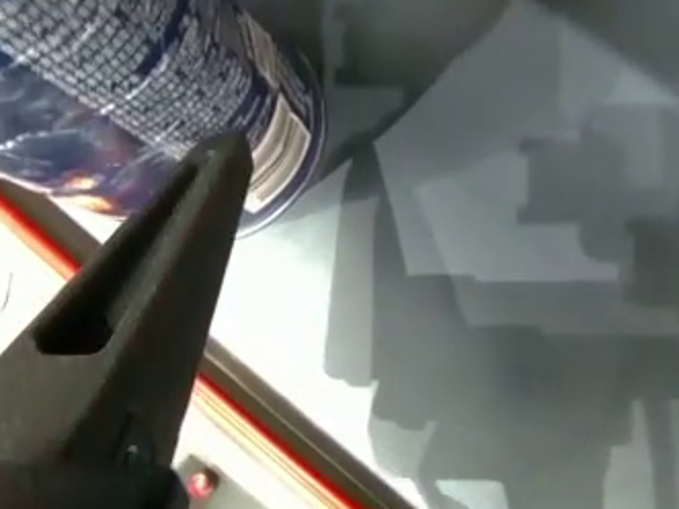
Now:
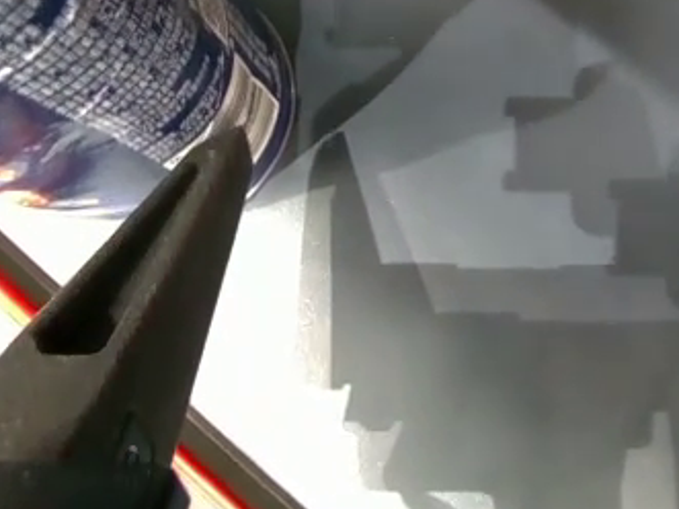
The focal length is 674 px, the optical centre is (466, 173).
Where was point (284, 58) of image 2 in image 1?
[317, 92]
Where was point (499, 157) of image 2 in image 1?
[514, 180]
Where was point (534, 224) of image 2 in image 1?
[545, 241]
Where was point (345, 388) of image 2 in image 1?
[373, 384]
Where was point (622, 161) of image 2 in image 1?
[625, 185]
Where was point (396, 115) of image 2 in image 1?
[423, 142]
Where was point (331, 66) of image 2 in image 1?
[365, 97]
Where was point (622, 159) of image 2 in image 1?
[625, 183]
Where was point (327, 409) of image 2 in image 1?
[357, 404]
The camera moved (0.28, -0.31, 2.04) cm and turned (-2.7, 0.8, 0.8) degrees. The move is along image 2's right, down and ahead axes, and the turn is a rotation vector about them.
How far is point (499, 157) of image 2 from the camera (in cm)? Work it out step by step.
In image 1: (514, 180)
Lens distortion: small
Without the rotation = (514, 180) rotated by (2.7, -0.8, -0.8) degrees = (504, 148)
Disparity in y = 148 - 157 = -9 px, too small to triangulate
Depth: about 17.7 cm
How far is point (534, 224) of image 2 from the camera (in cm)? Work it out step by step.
In image 1: (545, 241)
Lens distortion: small
Without the rotation = (545, 241) rotated by (2.7, -0.8, -0.8) degrees = (536, 208)
Disparity in y = 208 - 224 = -16 px
Pixels from centre = 208 - 173 = 35 px
Depth = (focal length * move down - pixels from centre * move ahead) / disparity = (674 * (-0.31) - 35 * 2.04) / (-16) = (-208.94 - 71.4) / (-16) = -280.34 / (-16) = 17.5 cm
